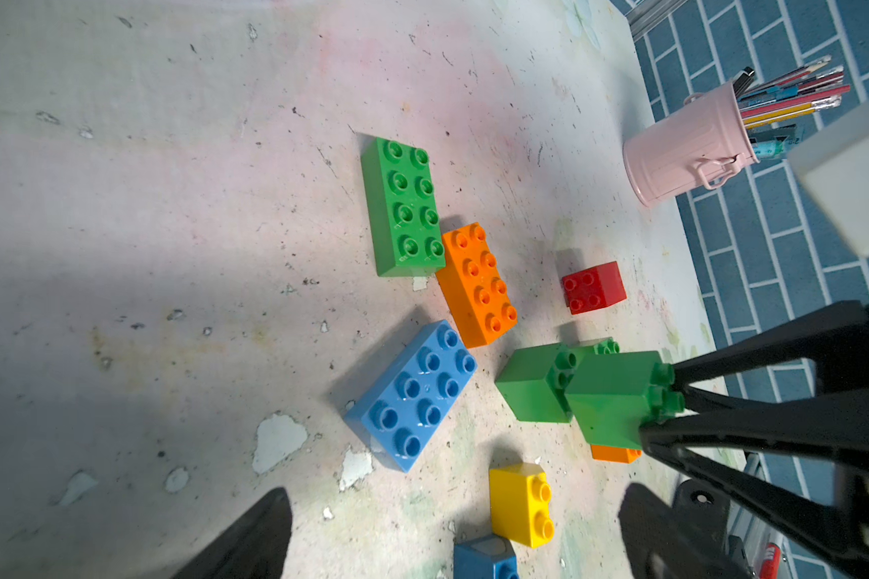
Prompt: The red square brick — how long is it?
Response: 47 mm

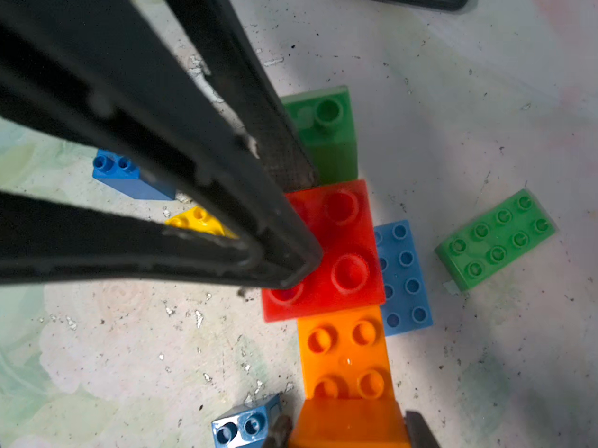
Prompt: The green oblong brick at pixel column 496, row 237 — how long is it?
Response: 70 mm

